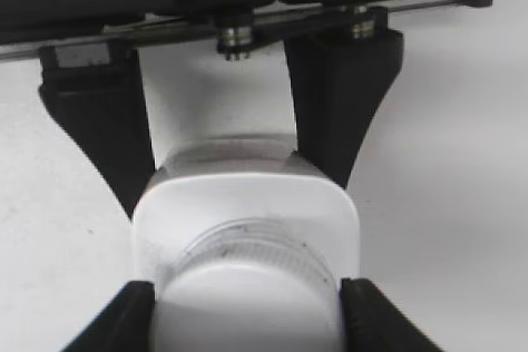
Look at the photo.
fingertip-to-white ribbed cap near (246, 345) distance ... 3 centimetres
